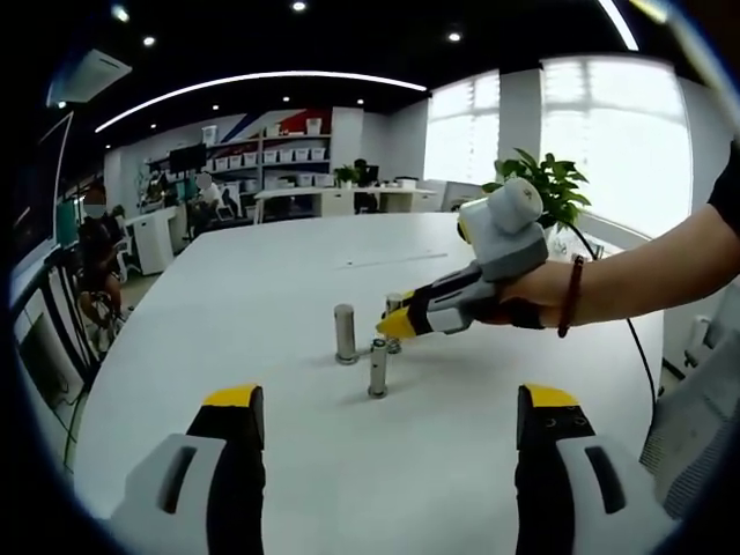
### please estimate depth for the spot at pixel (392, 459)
0.15 m

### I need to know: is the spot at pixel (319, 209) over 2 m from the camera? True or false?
true

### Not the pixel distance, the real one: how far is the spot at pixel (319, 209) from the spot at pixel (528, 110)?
2.90 m

